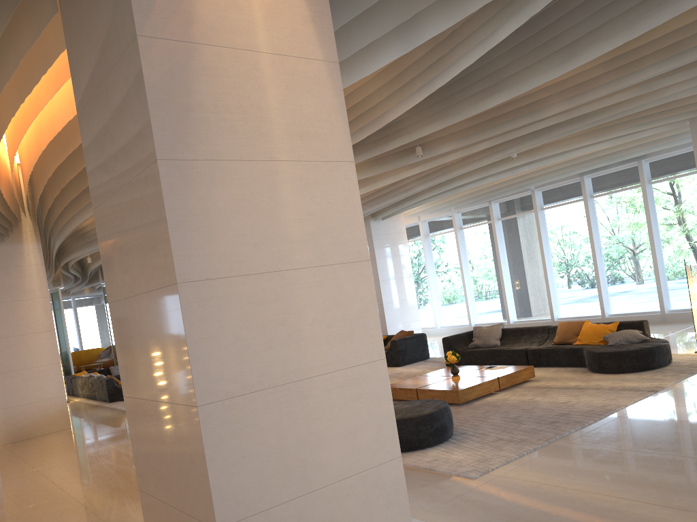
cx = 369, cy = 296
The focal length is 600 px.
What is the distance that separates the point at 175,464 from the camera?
338cm

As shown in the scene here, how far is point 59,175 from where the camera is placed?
837 cm

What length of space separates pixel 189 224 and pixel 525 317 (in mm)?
13843

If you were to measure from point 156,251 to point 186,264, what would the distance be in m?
0.24

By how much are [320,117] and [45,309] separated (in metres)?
9.60

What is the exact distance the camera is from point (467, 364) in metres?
10.9

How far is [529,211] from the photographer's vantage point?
15416 mm

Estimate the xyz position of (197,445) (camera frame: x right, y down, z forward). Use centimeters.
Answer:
(-88, 77, 308)

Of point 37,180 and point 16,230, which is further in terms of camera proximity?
point 16,230

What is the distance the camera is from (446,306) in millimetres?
18148

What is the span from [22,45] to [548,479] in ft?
17.1

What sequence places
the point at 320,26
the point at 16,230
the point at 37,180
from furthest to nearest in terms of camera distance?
the point at 16,230 > the point at 37,180 > the point at 320,26

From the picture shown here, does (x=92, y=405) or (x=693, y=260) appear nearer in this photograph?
(x=693, y=260)

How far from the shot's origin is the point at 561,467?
16.3ft

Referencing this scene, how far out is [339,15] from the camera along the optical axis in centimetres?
448

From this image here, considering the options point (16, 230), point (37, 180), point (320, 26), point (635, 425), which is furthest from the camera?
point (16, 230)

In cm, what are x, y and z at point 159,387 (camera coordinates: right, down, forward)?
(-119, 52, 341)

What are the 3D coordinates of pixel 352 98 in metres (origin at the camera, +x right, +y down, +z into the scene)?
(-0.19, -2.19, 6.70)

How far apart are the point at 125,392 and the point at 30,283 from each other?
8598 millimetres

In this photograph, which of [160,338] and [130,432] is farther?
[130,432]

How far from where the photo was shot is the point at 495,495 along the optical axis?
457 cm

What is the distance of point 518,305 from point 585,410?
9.68 meters

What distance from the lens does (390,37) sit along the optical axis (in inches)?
192
